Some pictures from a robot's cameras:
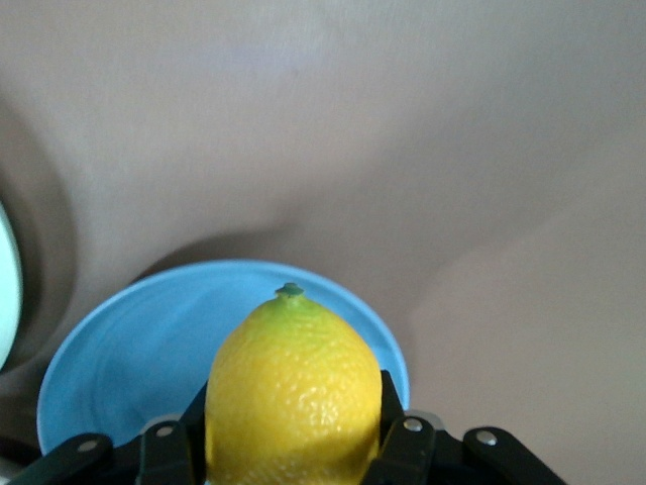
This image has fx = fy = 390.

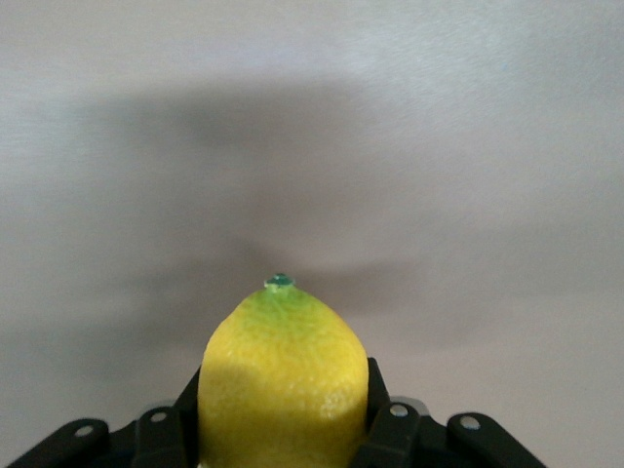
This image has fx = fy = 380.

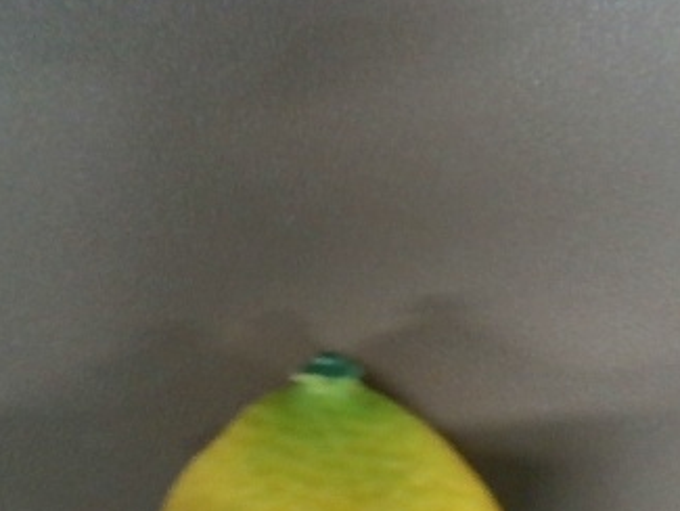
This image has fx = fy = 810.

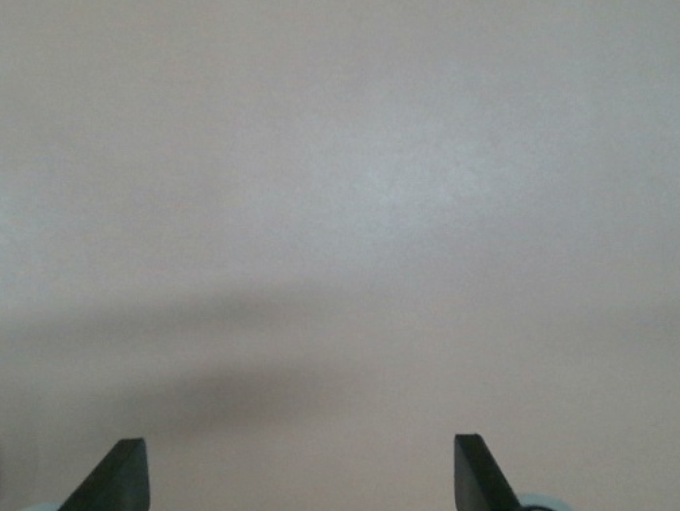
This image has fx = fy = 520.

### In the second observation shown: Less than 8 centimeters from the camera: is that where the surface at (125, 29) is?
No.

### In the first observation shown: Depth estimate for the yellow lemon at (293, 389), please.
11.3 centimeters.

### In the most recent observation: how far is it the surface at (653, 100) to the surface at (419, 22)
22.2 centimeters.

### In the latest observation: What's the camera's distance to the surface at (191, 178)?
45.1 centimeters.

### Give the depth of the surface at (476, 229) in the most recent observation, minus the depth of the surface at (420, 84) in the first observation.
27.1 centimeters.

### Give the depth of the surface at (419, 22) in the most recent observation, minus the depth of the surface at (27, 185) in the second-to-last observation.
31.7 centimeters.

